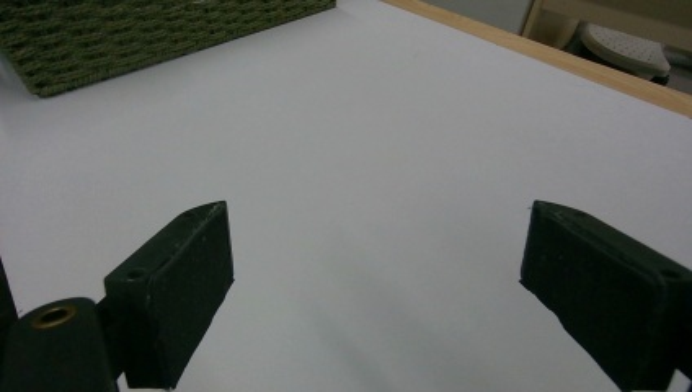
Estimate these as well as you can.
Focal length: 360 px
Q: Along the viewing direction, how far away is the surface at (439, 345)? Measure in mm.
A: 183 mm
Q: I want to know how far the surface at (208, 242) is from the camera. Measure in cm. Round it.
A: 8 cm
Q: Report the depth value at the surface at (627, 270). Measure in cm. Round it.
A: 7 cm
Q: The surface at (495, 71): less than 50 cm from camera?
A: Yep
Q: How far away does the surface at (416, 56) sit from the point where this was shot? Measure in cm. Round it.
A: 40 cm
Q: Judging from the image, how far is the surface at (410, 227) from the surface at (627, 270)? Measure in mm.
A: 169 mm
